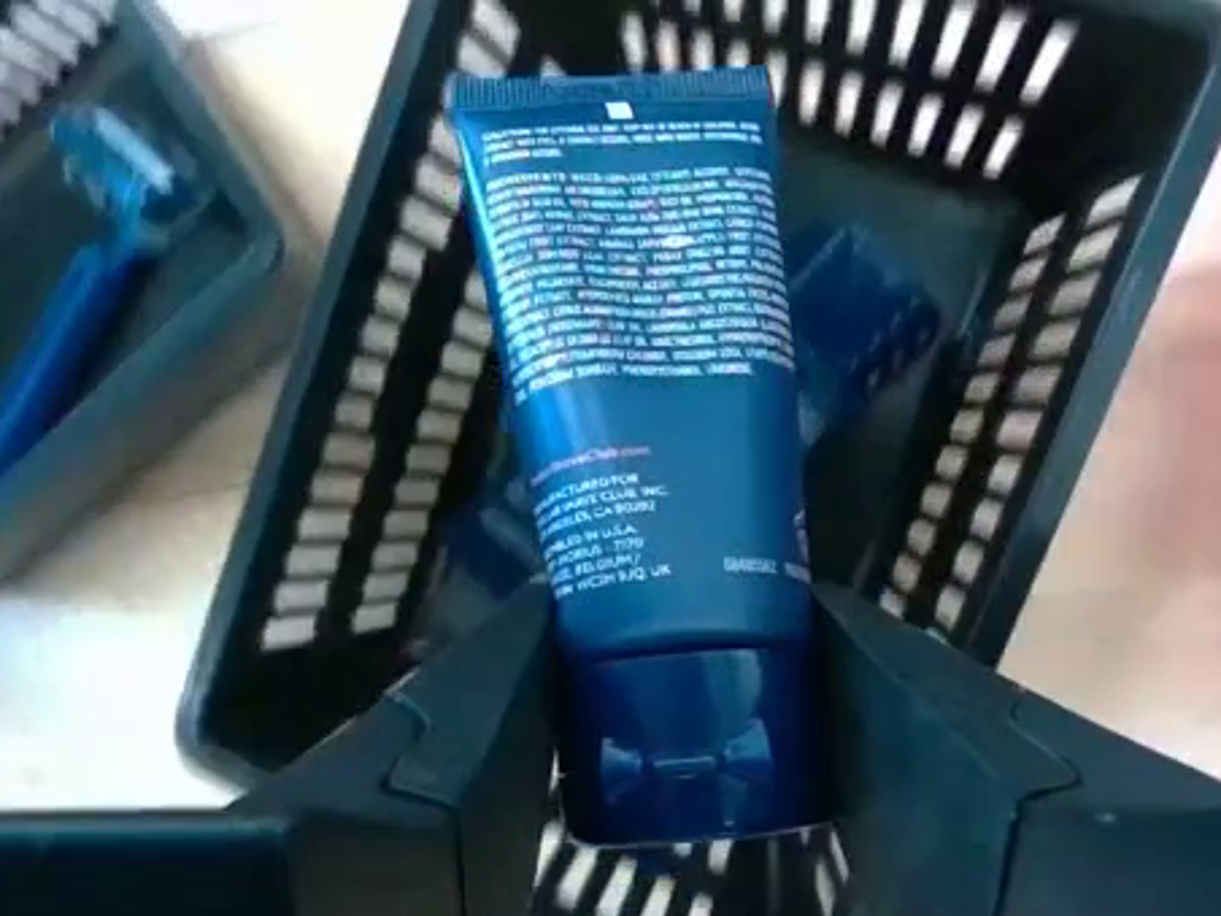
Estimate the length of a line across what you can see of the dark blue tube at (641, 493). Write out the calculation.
Actual size ~ 8.0 cm
Edge pixels: (608, 76), (670, 841)
Size in pixels = sqrt((670 - 608)**2 + (841 - 76)**2) = 768 px
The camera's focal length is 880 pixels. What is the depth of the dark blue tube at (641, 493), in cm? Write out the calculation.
Distance = focal length * actual size / size in pixels = 880 * 8.0 / 768 = 9.2 cm
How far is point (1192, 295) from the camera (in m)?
0.16
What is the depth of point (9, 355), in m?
0.22
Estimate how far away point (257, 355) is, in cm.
18.6
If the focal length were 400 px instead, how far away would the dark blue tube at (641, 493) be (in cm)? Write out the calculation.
Distance = focal length * actual size / size in pixels = 400 * 8.0 / 768 = 4.2 cm
